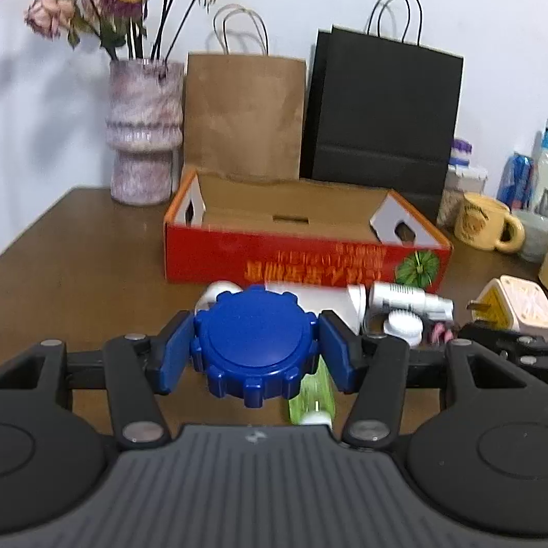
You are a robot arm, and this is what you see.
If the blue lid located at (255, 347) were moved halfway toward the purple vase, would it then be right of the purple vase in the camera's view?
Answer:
yes
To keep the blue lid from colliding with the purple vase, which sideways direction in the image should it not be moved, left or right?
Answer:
left
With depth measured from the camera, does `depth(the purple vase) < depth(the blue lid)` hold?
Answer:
no
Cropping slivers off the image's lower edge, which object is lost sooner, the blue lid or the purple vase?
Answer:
the blue lid
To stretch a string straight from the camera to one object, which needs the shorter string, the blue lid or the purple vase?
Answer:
the blue lid
